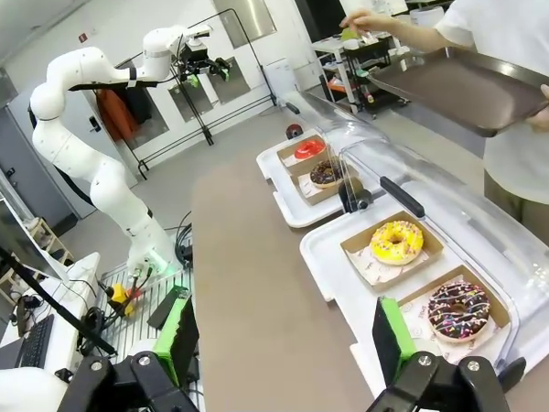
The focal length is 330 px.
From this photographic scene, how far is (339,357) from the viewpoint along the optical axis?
458 mm

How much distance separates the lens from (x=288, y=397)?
43.4 centimetres

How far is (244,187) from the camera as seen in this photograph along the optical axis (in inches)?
39.51

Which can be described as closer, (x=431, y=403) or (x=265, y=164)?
(x=431, y=403)

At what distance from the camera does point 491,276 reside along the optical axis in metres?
0.28

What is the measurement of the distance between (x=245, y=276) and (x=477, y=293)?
453 mm

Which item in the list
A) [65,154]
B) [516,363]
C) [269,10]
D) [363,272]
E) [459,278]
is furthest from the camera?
[269,10]

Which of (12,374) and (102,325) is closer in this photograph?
(12,374)

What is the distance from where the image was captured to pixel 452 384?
89mm

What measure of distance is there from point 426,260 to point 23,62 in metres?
4.68

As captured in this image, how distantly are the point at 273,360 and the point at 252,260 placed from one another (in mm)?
263

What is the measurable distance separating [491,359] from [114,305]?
989 mm

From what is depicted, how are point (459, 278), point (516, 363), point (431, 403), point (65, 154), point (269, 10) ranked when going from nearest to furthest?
point (431, 403), point (516, 363), point (459, 278), point (65, 154), point (269, 10)

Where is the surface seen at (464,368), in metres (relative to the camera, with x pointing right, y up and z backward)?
(0.064, -0.054, -0.090)

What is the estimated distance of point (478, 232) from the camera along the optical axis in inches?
12.74

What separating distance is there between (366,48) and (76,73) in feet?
8.78

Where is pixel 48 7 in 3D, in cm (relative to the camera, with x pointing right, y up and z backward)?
(-253.8, 227.2, -264.5)

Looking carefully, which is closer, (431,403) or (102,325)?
(431,403)

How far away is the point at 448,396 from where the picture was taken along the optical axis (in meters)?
0.09

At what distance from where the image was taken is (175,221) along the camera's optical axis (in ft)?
8.92

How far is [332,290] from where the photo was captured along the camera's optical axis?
0.54m

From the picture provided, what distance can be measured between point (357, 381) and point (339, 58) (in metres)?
3.03

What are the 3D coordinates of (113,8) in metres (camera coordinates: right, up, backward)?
(-1.896, 2.363, -3.140)
